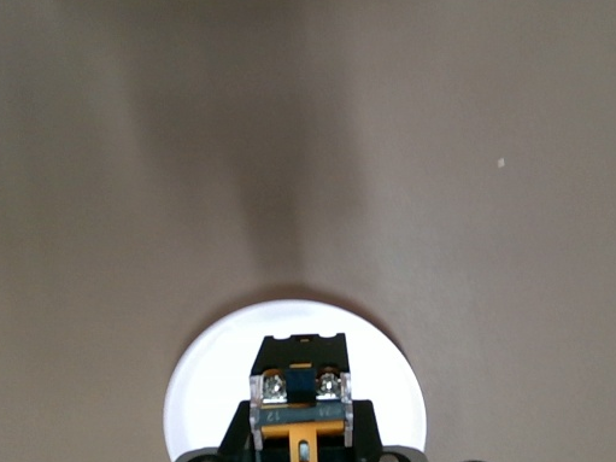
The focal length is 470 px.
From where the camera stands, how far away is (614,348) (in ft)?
1.05

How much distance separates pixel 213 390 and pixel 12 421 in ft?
0.51

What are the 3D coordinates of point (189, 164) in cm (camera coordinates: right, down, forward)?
(-8.0, -4.5, 32.5)

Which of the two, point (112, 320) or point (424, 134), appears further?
point (112, 320)

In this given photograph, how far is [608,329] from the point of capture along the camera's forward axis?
1.043 ft

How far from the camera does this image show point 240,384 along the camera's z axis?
0.33 m

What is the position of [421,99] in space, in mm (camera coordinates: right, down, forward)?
(76, -88, 311)

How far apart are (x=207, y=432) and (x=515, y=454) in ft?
0.75

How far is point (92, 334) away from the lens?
34.0 centimetres

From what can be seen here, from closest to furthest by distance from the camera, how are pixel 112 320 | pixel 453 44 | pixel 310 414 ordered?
pixel 310 414
pixel 453 44
pixel 112 320

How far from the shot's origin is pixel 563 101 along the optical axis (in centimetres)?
30.6

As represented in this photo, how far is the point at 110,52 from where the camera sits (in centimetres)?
32.1

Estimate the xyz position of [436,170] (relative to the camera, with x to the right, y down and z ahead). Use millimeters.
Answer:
(88, -41, 315)

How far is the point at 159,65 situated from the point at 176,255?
127mm

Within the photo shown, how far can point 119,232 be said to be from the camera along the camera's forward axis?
1.088 feet

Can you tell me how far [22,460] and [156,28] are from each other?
328mm

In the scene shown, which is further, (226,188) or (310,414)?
(226,188)

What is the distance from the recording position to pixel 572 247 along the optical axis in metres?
0.31

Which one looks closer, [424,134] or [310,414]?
[310,414]

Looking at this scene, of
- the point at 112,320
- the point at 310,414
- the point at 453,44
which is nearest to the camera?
the point at 310,414

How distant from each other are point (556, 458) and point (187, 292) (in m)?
0.30

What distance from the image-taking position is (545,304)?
0.32m

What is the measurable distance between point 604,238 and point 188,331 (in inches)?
11.83
